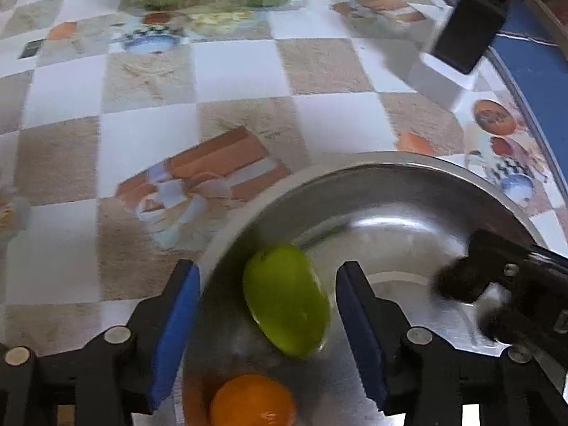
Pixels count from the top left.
> What's the minimum gripper opening that fits around the green fruit located at x=285, y=306 (centimeters)? Digits only.
3.5
> I need the actual distance from the green fruit located at x=285, y=306 to the table located at x=155, y=94, not the on-screen one. (in centimeters) Digits only.
16.5
> i need the depth for the green fruit located at x=285, y=306
(in centimeters) Digits only.
14.6
> Which of these is closer to the viewer: the orange located at x=251, y=410 or the table located at x=155, y=94?
orange
